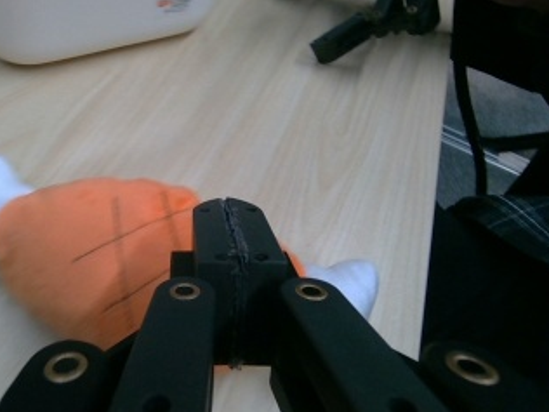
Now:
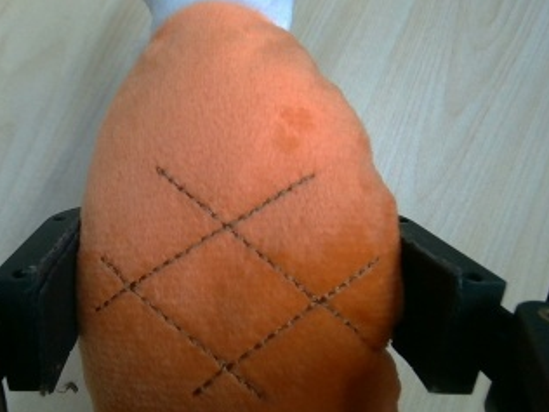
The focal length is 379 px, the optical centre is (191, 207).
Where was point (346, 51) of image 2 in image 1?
[244, 146]
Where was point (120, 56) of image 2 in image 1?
[78, 141]
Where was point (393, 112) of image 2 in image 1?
[281, 184]
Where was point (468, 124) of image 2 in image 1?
[338, 194]
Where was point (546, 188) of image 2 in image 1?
[404, 239]
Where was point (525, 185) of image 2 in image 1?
[388, 236]
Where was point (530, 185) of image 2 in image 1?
[392, 236]
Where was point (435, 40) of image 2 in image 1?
[307, 142]
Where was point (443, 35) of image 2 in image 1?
[312, 140]
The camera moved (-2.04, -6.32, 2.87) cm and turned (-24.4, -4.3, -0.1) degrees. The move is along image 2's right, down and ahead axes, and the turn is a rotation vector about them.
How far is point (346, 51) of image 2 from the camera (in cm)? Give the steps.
Match in image 1: (244, 146)
Lens distortion: small
Corrected for the turn = (244, 146) rotated by (24.4, 4.3, 0.1) degrees = (287, -47)
Parallax in y = -47 - 51 = -98 px
Pixels from centre = -47 - 207 = -254 px
Depth = (focal length × move down - pixels from centre × move ahead) / parallax = (379 × (-6.32) - (-254) × 2.87) / (-98) = (-2395.28 - (-728.98)) / (-98) = -1666.3 / (-98) = 17.0 cm
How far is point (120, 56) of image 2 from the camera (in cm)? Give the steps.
Match in image 1: (78, 141)
Lens distortion: small
Corrected for the turn = (78, 141) rotated by (24.4, 4.3, 0.1) degrees = (91, -48)
Parallax in y = -48 - 56 = -104 px
Pixels from centre = -48 - 207 = -255 px
Depth = (focal length × move down - pixels from centre × move ahead) / parallax = (379 × (-6.32) - (-255) × 2.87) / (-104) = (-2395.28 - (-731.85)) / (-104) = -1663.43 / (-104) = 16.0 cm
